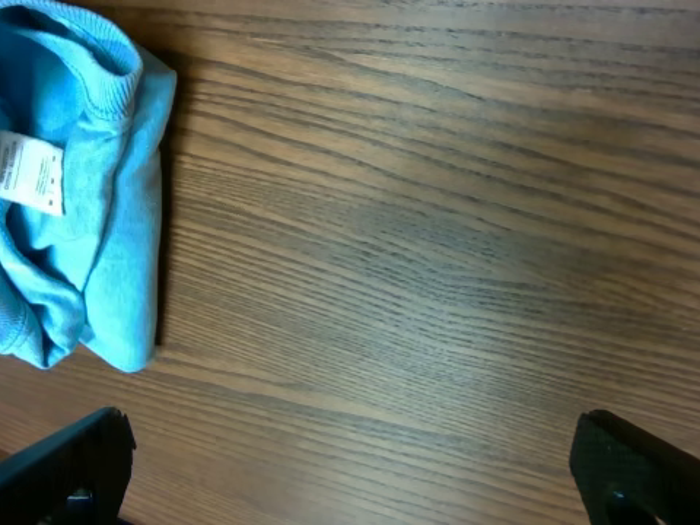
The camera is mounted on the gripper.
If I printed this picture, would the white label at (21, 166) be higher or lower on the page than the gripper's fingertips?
In the picture, the white label at (21, 166) appears higher than the gripper's fingertips.
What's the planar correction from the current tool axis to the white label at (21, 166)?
Shift 13.0cm to the left and 2.8cm up.
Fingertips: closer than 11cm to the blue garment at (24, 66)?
no
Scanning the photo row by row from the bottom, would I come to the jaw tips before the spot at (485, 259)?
Yes.
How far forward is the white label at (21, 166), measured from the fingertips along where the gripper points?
11.0cm more.
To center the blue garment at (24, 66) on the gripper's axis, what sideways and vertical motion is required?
Go 12.3cm to the left and 6.5cm up.
